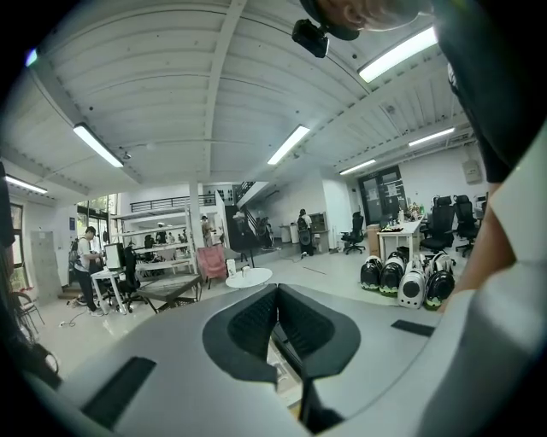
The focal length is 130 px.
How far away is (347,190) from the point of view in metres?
4.615

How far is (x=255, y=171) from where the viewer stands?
12.335ft

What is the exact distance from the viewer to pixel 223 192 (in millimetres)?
7413

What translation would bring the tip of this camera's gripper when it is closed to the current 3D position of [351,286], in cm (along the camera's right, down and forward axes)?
(121.7, 104.4, 172.9)

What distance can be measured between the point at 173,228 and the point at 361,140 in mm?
4992

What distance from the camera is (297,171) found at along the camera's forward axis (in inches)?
170.07

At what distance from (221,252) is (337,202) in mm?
3943

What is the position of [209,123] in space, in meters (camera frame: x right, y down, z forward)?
(-0.950, -1.365, 1.452)

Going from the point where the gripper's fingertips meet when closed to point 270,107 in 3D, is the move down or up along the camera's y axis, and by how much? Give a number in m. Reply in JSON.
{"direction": "up", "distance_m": 1.747}

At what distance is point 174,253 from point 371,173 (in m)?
7.975

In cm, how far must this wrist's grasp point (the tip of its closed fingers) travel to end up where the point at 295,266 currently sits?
339.0

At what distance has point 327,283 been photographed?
211.9 cm

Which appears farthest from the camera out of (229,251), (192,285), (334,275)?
(229,251)

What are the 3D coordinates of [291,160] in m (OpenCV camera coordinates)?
(0.360, -1.578, 3.257)

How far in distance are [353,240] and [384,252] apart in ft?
5.131

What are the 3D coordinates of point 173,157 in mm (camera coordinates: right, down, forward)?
(-2192, -1332, 2162)

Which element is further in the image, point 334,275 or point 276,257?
point 276,257

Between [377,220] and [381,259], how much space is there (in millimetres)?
3728

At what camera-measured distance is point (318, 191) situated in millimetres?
4140

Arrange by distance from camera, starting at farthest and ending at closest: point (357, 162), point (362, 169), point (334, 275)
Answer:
point (362, 169) → point (357, 162) → point (334, 275)

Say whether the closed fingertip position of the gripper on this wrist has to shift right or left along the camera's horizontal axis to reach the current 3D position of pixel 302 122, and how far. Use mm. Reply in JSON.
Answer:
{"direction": "right", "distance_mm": 433}

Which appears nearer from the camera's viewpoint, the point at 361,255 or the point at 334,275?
the point at 334,275

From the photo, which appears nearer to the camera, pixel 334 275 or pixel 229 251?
pixel 334 275

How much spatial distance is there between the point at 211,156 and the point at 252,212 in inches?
147.25

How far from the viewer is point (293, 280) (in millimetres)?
2480

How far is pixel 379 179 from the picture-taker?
4.324m

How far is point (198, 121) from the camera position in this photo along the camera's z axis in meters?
1.528
